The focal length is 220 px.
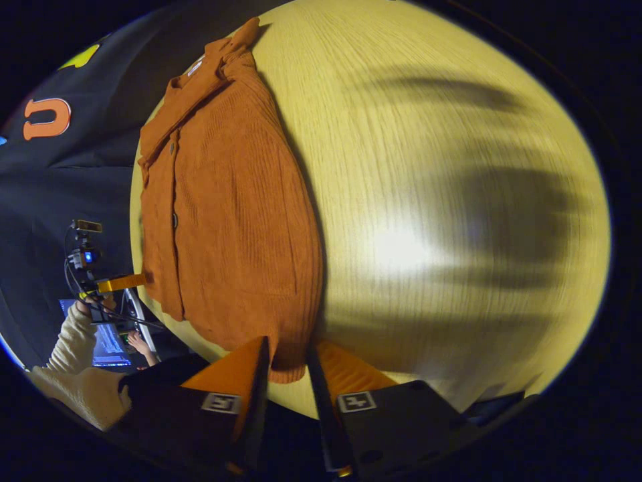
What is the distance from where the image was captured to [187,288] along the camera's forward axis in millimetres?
225

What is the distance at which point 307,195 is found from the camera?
128mm

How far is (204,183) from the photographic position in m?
0.190

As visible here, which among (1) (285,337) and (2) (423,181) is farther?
(1) (285,337)

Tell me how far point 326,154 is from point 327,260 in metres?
0.075

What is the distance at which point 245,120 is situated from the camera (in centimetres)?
15.7

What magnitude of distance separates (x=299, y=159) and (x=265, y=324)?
138 millimetres

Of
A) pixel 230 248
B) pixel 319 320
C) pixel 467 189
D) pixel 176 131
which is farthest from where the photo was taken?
pixel 176 131

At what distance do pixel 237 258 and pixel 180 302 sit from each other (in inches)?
6.79

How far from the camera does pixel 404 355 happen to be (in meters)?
0.103

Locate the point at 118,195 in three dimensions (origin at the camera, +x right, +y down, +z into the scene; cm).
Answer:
(-99.0, -27.3, 68.5)

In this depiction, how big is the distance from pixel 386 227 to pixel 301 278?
0.199 feet

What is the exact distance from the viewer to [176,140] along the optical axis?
0.232 m

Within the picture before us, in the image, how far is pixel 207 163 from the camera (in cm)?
18.7

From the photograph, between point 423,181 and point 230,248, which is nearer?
point 423,181

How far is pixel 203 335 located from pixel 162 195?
0.244 meters

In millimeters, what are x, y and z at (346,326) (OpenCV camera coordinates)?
(17, 60, 124)

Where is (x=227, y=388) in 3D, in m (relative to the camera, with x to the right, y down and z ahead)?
(-0.038, 0.074, 0.066)

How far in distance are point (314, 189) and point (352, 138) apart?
0.144ft

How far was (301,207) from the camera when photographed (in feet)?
0.422

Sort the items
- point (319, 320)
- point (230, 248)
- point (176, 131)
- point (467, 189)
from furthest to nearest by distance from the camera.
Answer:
1. point (176, 131)
2. point (230, 248)
3. point (319, 320)
4. point (467, 189)

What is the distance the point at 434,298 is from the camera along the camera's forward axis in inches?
3.81

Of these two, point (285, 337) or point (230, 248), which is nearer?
point (285, 337)
